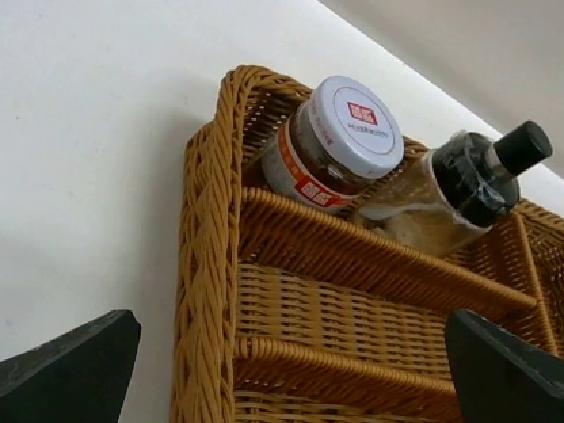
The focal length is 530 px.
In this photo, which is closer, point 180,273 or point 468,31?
point 180,273

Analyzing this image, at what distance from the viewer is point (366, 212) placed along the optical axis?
376 millimetres

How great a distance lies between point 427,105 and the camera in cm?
58.6

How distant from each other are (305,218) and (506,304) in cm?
18.8

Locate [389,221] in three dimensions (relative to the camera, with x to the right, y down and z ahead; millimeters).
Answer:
(74, 7, 361)

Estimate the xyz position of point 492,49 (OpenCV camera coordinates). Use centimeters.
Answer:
(24.1, -18.4, 61.1)

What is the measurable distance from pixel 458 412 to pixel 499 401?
244 millimetres

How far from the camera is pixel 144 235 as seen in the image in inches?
11.97

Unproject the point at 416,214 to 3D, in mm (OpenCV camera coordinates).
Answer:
(88, 3, 341)

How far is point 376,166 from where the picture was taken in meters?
0.28

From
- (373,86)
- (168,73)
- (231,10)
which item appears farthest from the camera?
(373,86)

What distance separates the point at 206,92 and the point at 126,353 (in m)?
0.28

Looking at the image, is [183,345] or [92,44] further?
[92,44]

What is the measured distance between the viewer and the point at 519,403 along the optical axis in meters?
0.09

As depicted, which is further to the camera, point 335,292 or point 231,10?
point 231,10

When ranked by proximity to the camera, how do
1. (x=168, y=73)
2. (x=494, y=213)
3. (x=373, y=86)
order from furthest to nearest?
(x=373, y=86) → (x=168, y=73) → (x=494, y=213)

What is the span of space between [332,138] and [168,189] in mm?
112

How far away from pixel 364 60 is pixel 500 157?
27.7 cm

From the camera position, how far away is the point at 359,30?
0.58 meters

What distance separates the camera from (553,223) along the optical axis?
473 mm

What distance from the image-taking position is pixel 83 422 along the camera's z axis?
116 millimetres

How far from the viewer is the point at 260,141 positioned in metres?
0.37

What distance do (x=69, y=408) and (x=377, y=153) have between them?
214mm
